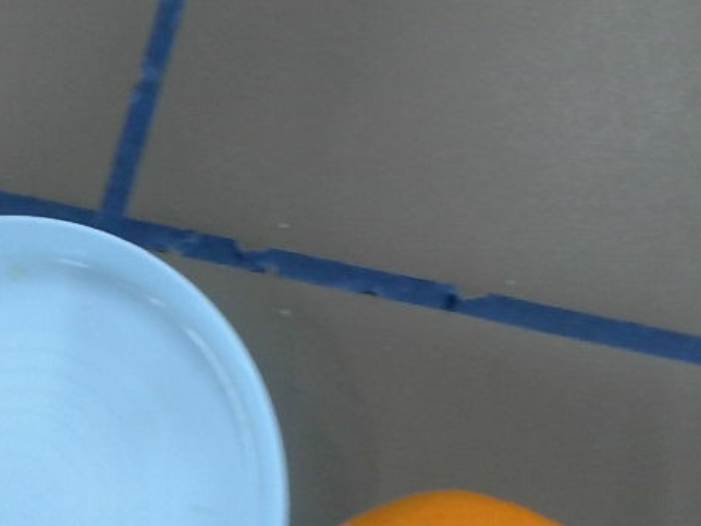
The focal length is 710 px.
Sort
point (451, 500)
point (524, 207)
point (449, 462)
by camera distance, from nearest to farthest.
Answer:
point (451, 500)
point (449, 462)
point (524, 207)

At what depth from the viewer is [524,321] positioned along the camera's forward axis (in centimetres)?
24.5

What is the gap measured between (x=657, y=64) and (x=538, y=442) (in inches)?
5.89

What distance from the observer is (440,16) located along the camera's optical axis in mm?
276

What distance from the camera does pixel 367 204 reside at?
261 millimetres

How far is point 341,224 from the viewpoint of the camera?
0.26 m

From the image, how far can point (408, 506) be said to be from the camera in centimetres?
15.2

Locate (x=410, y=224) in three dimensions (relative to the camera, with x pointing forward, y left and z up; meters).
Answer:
(0.258, -0.022, 0.014)

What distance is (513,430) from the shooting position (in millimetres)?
237

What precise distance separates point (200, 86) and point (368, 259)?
9.5 centimetres

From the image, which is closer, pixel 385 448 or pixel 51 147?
pixel 385 448

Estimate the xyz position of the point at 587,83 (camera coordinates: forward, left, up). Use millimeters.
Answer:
(266, -90, 68)

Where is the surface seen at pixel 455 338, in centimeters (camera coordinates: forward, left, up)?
(24.6, -3.7, -2.7)

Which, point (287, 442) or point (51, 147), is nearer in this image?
point (287, 442)

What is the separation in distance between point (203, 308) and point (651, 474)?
0.16 m

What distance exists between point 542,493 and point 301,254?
11.7 cm

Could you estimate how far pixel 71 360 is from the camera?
9.85 inches

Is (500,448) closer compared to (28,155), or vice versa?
(500,448)

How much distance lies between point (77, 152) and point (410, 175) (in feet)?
0.41

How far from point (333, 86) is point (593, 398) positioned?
0.15 metres

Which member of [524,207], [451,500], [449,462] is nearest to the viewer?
[451,500]

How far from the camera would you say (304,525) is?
0.770ft

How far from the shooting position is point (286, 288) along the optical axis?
255 mm
